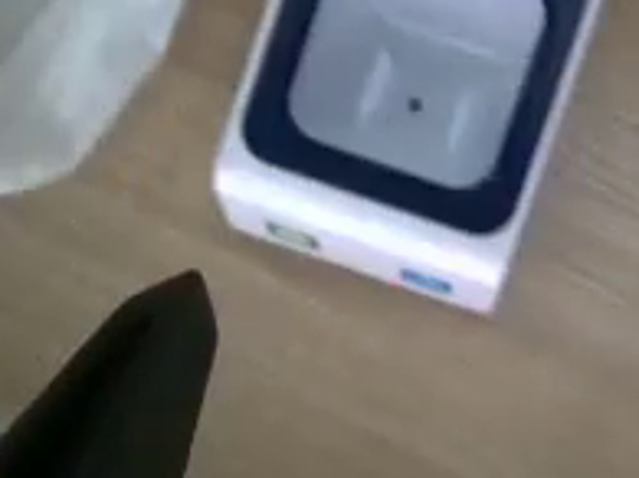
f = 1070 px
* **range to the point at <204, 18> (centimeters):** 39.7
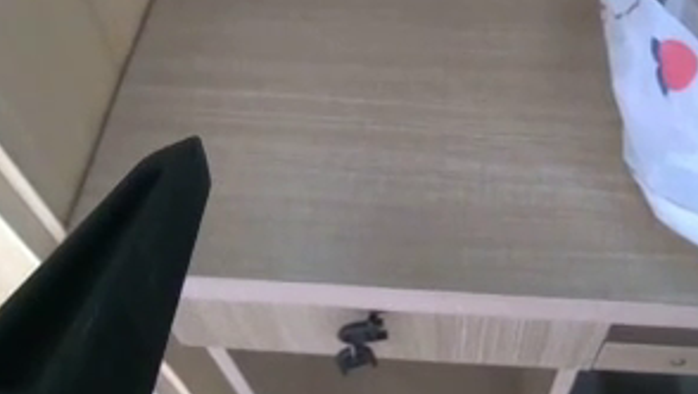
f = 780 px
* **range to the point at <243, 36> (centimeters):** 51.2
